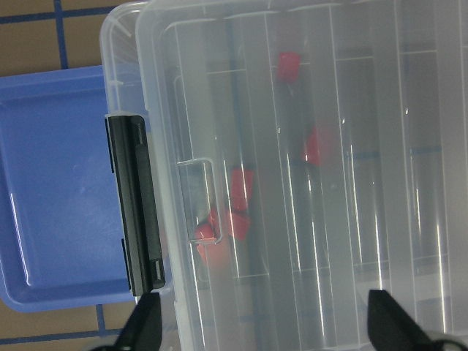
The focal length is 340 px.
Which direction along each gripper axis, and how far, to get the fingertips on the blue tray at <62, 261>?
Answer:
27.2 cm to the left, 10.6 cm down and 33.0 cm forward
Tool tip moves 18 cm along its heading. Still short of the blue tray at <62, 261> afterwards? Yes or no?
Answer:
yes
